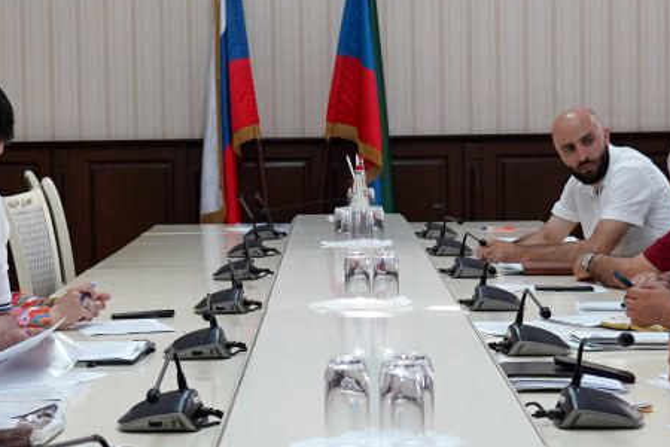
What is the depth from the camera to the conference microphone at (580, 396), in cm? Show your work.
Opposite edges: (545, 415), (642, 415)
Real span parallel to the image plane ≈ 15.0 cm
Span in pixels = 642 − 545 = 97 px
Focal length ≈ 1780 px
Distance = focal length × real span ÷ span in pixels = 1780 × 15.0 ÷ 97 = 275.3 cm
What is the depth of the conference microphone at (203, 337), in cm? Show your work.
Opposite edges: (169, 347), (247, 347)
Real span parallel to the image plane ≈ 15.4 cm
Span in pixels = 247 − 169 = 78 px
Distance = focal length × real span ÷ span in pixels = 1780 × 15.4 ÷ 78 = 351.4 cm
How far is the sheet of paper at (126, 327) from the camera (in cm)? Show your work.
Opposite edges: (78, 328), (175, 326)
Real span parallel to the image plane ≈ 22.2 cm
Span in pixels = √((175 − 78)² + (328 − 326)²) = 97 px
Distance = focal length × real span ÷ span in pixels = 1780 × 22.2 ÷ 97 = 407.4 cm
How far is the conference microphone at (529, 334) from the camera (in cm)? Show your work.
Opposite edges: (520, 295), (569, 354)
Real span parallel to the image plane ≈ 15.0 cm
Span in pixels = √((569 − 520)² + (354 − 295)²) = 77 px
Distance = focal length × real span ÷ span in pixels = 1780 × 15.0 ÷ 77 = 346.8 cm
